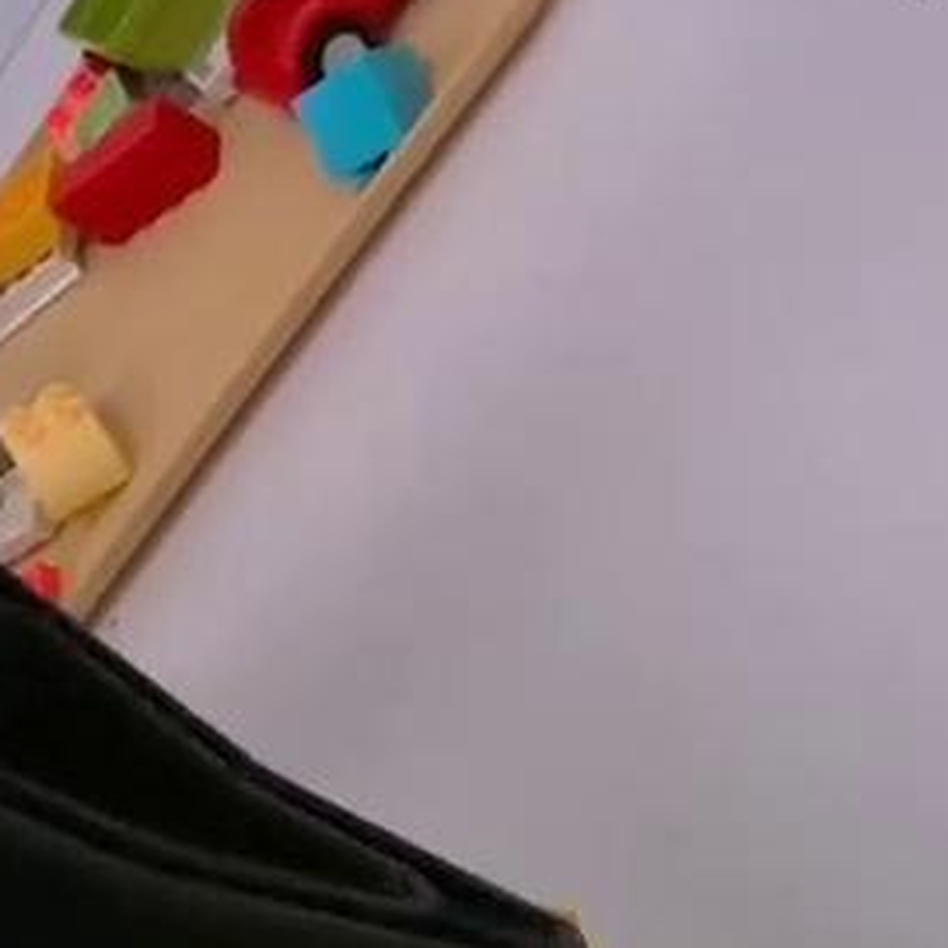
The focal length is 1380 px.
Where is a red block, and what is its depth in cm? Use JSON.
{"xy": [152, 159], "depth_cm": 51.6}
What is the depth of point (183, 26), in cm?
52.8
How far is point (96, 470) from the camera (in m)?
0.477
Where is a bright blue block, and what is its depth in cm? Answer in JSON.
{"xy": [369, 103], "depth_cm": 42.3}
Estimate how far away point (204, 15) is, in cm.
53.0
